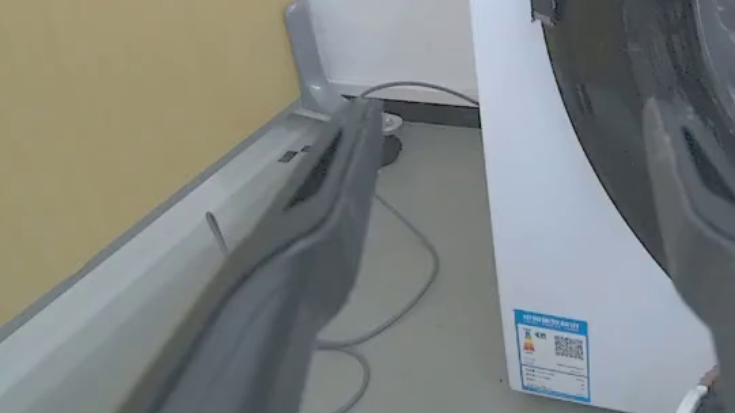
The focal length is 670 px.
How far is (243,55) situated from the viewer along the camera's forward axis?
1.118 meters

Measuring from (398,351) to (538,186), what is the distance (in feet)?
1.203

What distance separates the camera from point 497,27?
1.505 feet

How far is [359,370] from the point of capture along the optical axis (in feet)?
2.711

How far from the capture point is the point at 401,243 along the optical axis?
0.991 metres

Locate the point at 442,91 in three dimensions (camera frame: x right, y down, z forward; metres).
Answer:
(0.131, -0.205, 1.204)

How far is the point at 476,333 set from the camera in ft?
2.709

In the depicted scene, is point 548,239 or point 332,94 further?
point 332,94

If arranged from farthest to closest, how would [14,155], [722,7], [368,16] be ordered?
1. [368,16]
2. [14,155]
3. [722,7]

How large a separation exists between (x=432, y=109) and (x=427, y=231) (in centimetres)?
31.8

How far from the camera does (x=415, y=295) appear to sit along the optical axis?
902 millimetres

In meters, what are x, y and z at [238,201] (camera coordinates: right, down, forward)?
(-0.201, -0.012, 1.163)

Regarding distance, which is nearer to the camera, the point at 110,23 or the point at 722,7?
the point at 722,7

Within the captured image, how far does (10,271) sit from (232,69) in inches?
15.98

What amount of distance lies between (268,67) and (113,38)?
1.003 ft

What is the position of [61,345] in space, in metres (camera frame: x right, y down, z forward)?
(-0.367, 0.164, 0.961)

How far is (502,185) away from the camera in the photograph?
1.790 feet

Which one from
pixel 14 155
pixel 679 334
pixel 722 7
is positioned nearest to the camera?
pixel 722 7

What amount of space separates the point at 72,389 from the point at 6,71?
0.376 m

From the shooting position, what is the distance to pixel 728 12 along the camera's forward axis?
395 mm

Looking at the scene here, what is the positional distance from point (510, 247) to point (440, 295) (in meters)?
0.316

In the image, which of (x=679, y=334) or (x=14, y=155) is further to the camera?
(x=14, y=155)

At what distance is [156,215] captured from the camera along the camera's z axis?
3.444 feet
